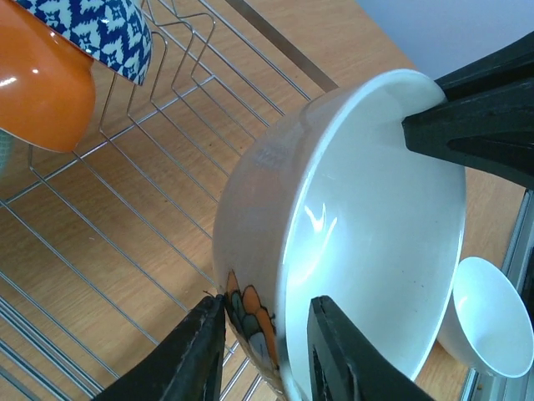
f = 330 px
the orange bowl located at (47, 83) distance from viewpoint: 18.6 centimetres
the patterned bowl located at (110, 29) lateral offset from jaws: Left 9.9 centimetres
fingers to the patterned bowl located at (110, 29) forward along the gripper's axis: 15.5 centimetres
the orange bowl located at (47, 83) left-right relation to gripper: Left
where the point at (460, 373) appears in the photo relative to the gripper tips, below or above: Below
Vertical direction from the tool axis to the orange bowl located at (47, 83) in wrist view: Up
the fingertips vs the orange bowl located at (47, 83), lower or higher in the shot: Lower
